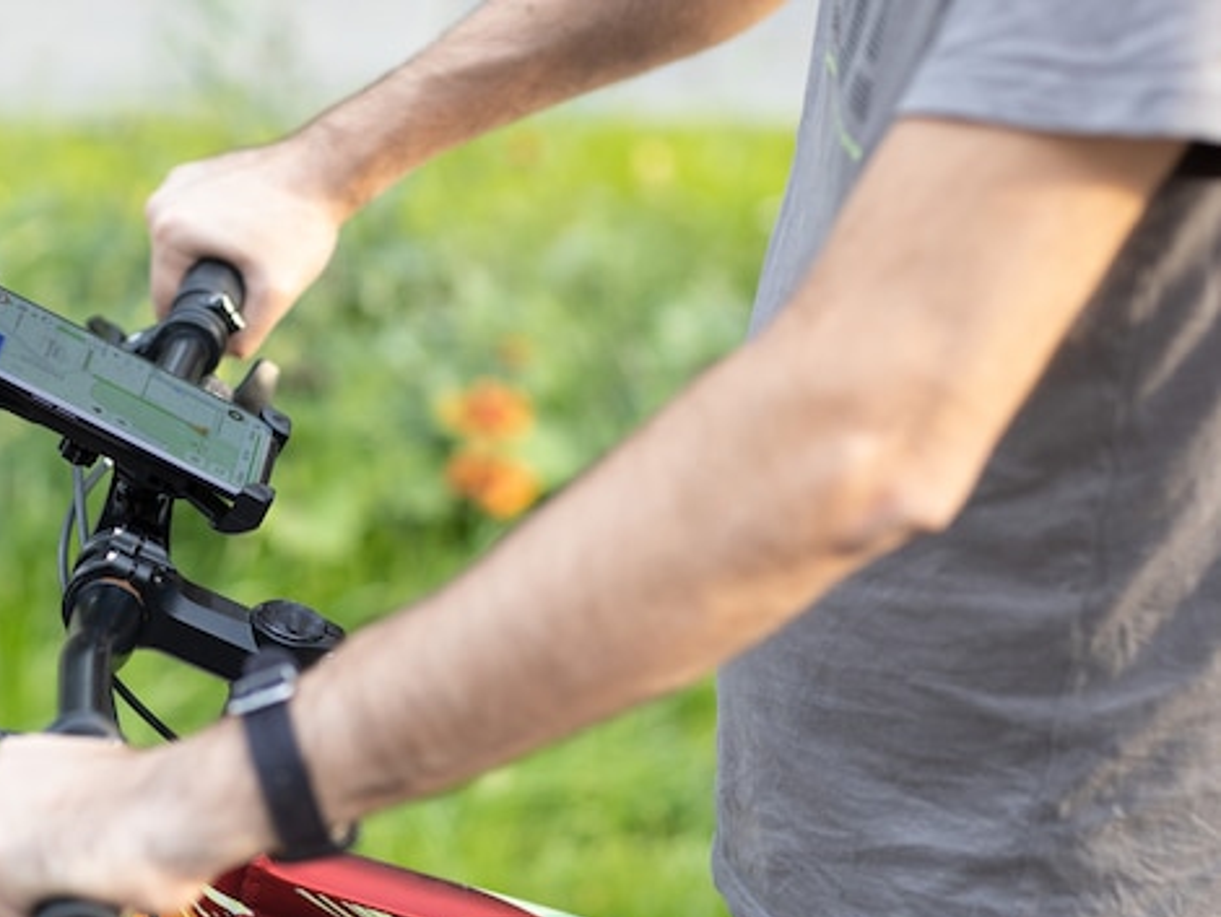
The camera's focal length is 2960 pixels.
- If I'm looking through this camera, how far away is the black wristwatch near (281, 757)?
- 40.3 inches
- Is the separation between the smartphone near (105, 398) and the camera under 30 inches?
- no
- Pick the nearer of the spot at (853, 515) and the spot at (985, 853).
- the spot at (853, 515)
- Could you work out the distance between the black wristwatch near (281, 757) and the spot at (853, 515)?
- 8.4 inches
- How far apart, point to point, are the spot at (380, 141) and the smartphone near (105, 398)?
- 9.7 inches
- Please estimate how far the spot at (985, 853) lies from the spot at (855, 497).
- 11.7 inches
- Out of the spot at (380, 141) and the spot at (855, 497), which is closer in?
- the spot at (855, 497)
